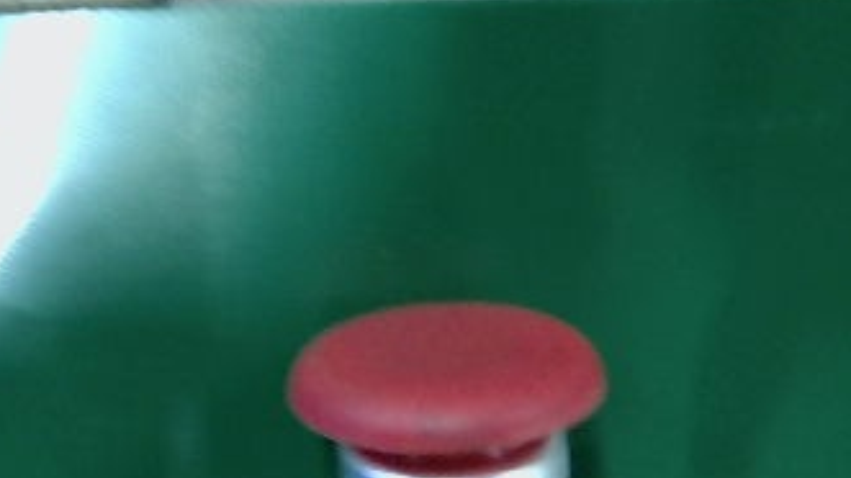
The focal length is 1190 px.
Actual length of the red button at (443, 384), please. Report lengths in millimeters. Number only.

44

